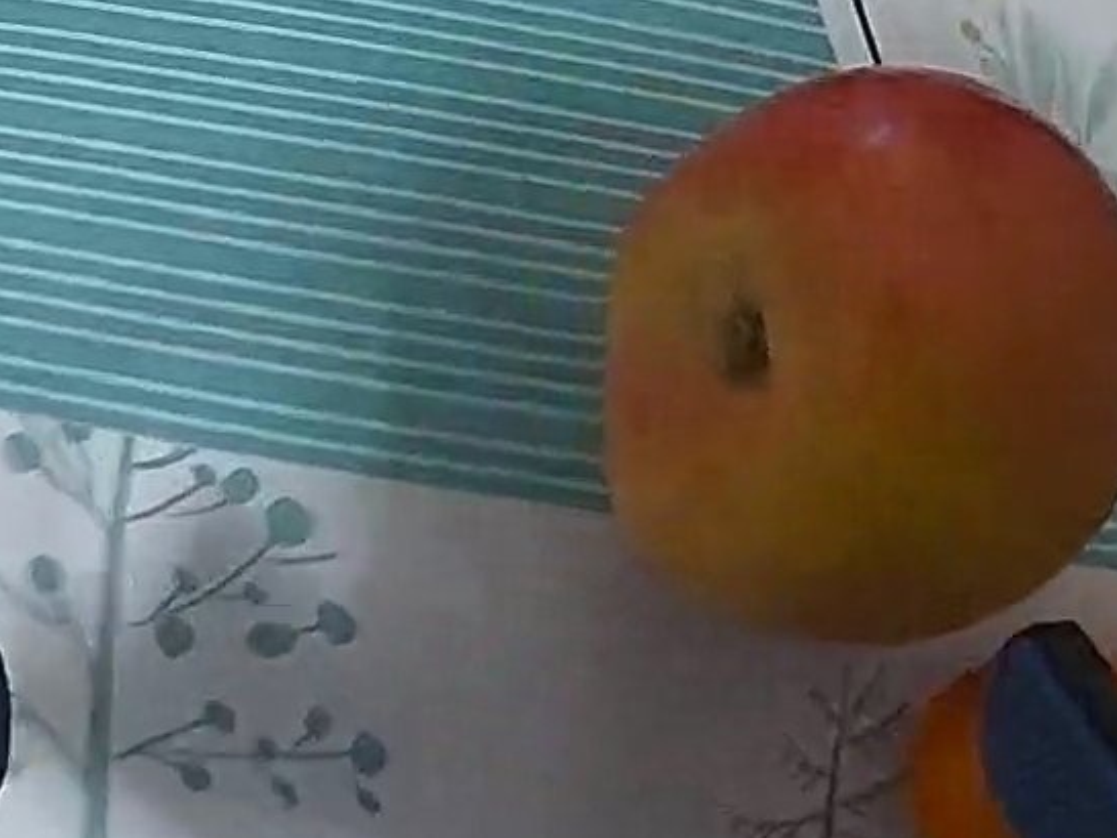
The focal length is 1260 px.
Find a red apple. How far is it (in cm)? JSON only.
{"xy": [880, 365], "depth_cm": 11.9}
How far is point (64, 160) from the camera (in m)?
0.176
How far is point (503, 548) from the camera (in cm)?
16.8
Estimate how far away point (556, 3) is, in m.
0.190
